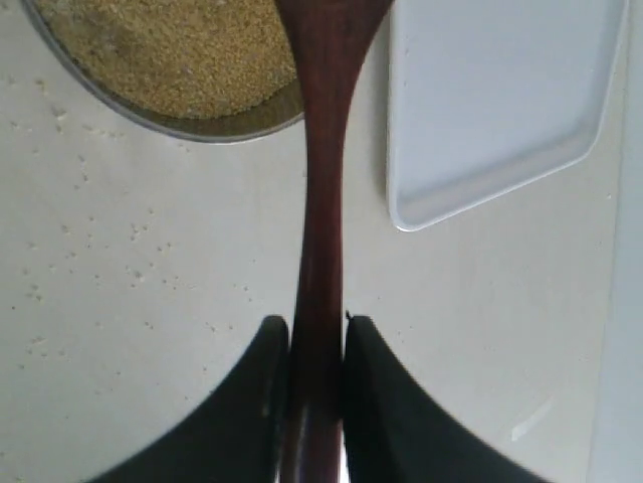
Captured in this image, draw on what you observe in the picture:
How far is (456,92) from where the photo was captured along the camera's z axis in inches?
13.90

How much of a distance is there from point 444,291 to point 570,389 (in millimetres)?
423

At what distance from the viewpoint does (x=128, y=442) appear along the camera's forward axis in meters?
0.30

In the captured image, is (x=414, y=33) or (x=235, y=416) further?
(x=414, y=33)

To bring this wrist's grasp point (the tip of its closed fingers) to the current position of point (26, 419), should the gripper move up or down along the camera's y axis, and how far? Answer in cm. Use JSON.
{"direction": "down", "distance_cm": 6.9}

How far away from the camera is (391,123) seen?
321mm

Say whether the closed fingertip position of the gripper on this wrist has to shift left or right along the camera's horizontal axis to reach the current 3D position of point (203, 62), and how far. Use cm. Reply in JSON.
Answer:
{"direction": "left", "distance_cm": 4.5}

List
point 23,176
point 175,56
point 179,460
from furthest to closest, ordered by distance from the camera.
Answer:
point 23,176 > point 175,56 > point 179,460

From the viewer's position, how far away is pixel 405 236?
38.1cm

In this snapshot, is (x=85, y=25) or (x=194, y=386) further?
(x=194, y=386)

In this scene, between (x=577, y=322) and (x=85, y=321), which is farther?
(x=577, y=322)

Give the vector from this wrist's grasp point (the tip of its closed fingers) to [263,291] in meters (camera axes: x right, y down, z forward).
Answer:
(-0.035, 0.013, 0.197)

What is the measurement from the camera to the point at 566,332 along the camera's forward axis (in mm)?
639

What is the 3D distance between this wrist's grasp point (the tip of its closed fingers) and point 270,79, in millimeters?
134

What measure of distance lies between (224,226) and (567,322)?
51.9 cm

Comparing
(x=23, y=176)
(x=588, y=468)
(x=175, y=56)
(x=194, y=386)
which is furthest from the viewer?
(x=588, y=468)

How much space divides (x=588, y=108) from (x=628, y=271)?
27.4 cm

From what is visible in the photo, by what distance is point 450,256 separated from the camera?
42.5 centimetres

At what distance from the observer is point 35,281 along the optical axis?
0.23 meters

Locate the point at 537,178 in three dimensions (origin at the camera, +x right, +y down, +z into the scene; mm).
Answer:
(192, -37, 441)

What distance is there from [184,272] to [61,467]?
127mm

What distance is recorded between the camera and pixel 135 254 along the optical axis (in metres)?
0.26

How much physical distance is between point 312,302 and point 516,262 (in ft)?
1.44

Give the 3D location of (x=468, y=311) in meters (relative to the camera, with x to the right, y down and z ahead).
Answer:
(0.143, 0.087, 0.478)

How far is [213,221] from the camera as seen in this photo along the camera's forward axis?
0.909 ft

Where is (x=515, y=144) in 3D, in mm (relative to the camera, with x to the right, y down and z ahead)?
(164, -64, 417)

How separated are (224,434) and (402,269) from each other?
33.2 cm
